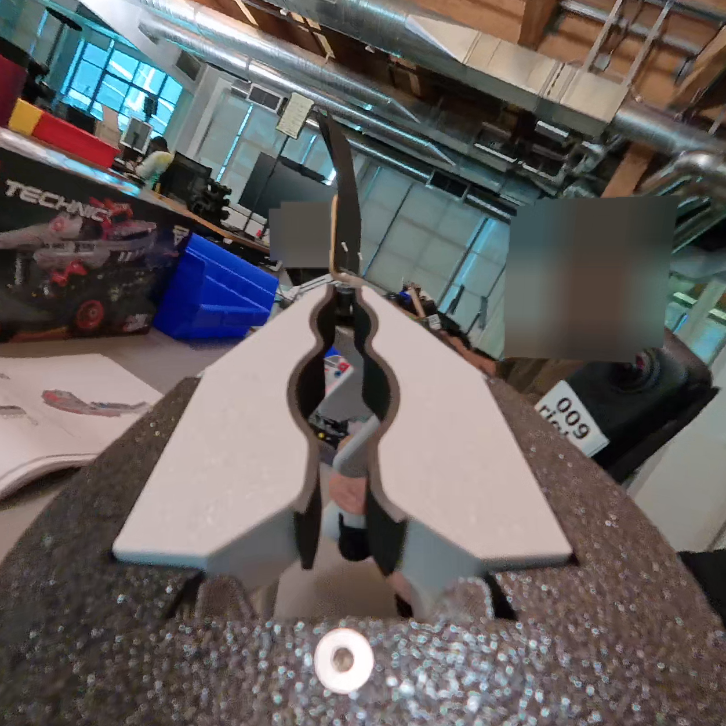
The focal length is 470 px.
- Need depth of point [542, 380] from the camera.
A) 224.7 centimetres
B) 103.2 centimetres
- A
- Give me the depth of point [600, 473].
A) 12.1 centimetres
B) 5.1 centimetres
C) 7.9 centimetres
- C
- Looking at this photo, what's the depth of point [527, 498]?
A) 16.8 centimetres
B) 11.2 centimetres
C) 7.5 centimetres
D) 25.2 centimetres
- C
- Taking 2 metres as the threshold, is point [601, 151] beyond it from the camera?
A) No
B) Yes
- B
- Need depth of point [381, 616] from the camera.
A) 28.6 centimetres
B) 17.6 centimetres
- A
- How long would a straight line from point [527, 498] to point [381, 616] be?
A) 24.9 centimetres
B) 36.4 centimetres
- A
